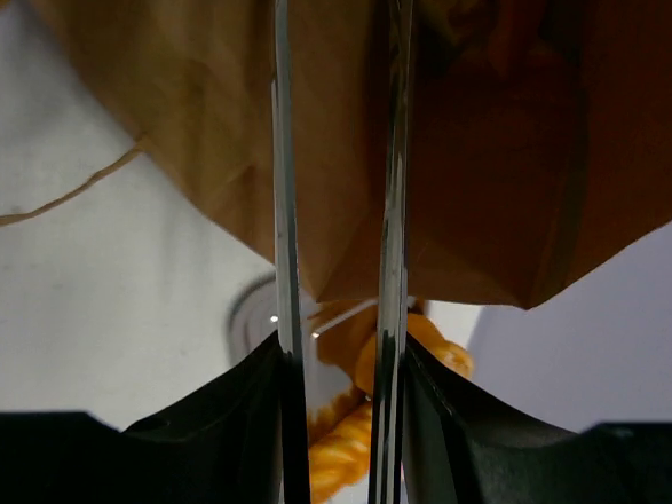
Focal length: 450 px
Looking through the camera, the spot at (198, 265) is about 31.4 centimeters away.
The actual distance between the spot at (523, 244) and the spot at (132, 158) is close to 21.3 centimeters.
From the viewpoint, the spot at (125, 357) is farther than the spot at (132, 158) by approximately 5.3 centimeters.
Judging by eye, the spot at (448, 400) is 8.5 centimeters from the camera.
The spot at (442, 346) is farther from the camera than the spot at (322, 266) by 19.3 centimeters.
The distance between the lens and the spot at (523, 244) is 20.8 centimeters.
A straight line from the spot at (442, 346) to the spot at (448, 400) would be 39.4 centimeters long.
The Euclidean distance from the spot at (322, 266) to the spot at (198, 265) measures 9.8 centimeters.
